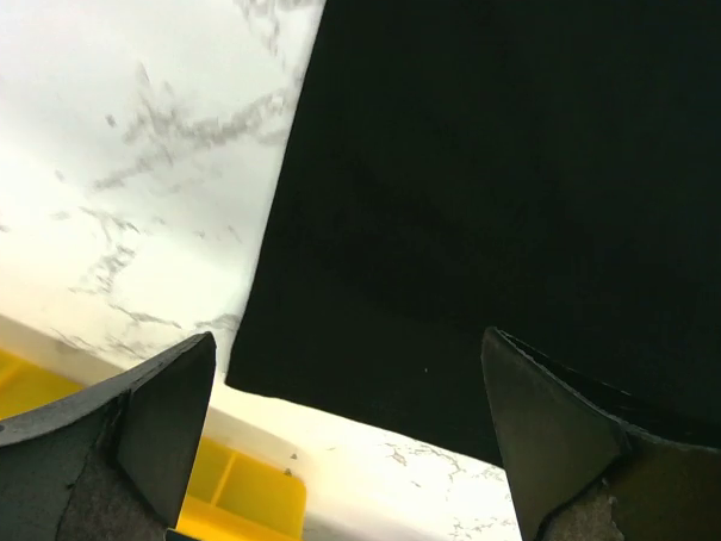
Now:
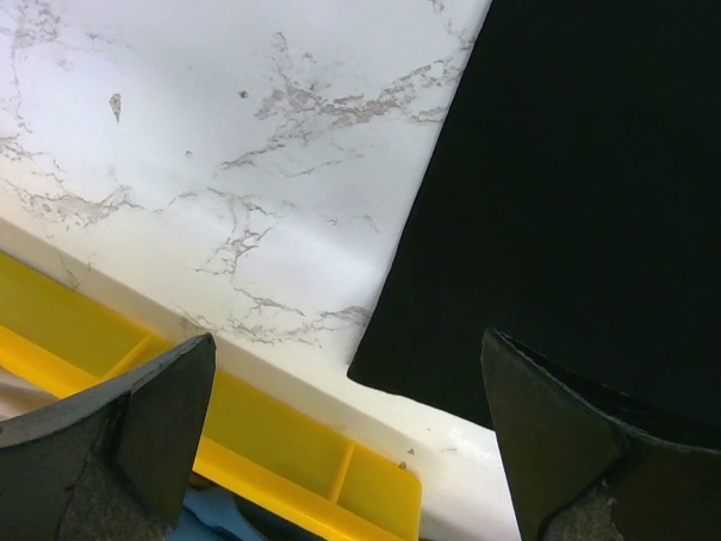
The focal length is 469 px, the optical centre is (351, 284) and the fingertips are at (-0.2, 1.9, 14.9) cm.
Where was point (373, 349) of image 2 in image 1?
[246, 354]
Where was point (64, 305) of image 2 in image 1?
out of view
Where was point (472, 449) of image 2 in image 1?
[353, 448]
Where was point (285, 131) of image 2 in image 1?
[151, 154]
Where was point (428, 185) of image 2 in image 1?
[279, 199]
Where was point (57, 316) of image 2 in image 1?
out of view
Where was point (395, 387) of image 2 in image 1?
[271, 390]
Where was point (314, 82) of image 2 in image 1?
[174, 109]
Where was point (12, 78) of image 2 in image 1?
out of view
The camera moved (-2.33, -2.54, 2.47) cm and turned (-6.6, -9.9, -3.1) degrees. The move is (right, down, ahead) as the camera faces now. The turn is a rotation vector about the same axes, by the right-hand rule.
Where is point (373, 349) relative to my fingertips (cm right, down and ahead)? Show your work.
In image 1: (246, 354)
Lens distortion: small
Without the rotation = (246, 354) rotated by (6.6, 9.9, 3.1) degrees = (327, 295)
Shift in y = 295 - 349 = -54 px
Pixels from centre = 295 - 284 = 11 px
Depth = (focal length * move down - pixels from centre * move ahead) / shift = (469 * (-2.54) - 11 * 2.47) / (-54) = (-1191.26 - 27.17) / (-54) = -1218.43 / (-54) = 22.6 cm
Right of the camera = (x - centre x) * depth / focal length = (373 - 351) * 22.6 / 469 = 1.1 cm
Down from the camera = (y - centre y) * depth / focal length = (349 - 284) * 22.6 / 469 = 3.1 cm
From the fingertips = (right, down, depth) - fingertips = (1.1, 3.1, 22.6) - (-0.2, 1.9, 14.9) = (1.3, 1.2, 7.7) cm
If I closed now, would that point be between the fingertips? no
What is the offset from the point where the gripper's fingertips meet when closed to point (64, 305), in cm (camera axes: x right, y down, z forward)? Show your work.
In image 1: out of view, so can't triangulate
Depth by eye ~ 24.9 cm
Right of the camera ~ -15.4 cm
Down from the camera ~ 1.1 cm
From the fingertips = (right, down, depth) - fingertips = (-15.4, 1.1, 24.9) - (-0.2, 1.9, 14.9) = (-15.2, -0.8, 10.0) cm
If I closed now, would that point be between the fingertips? no
